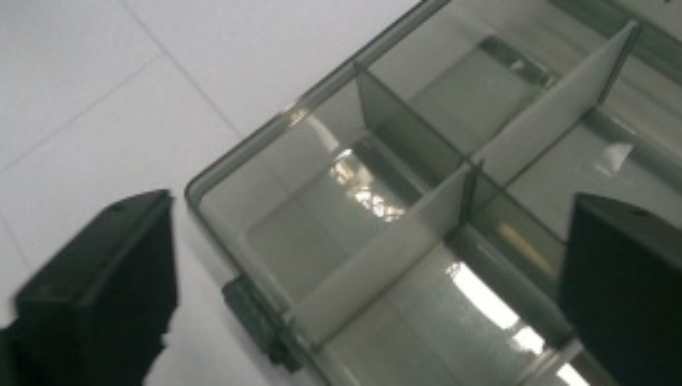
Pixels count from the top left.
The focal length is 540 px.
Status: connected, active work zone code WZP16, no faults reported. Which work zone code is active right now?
WZP16
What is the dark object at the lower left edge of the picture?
A gripper finger
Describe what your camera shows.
A see-through plastic box split into compartments by dividers sits on a pale surface with thin lines, with two dark gripper fingers at the left and right edges.
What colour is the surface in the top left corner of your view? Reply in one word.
White
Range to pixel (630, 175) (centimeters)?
18 centimetres
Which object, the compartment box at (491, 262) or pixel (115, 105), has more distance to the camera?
pixel (115, 105)
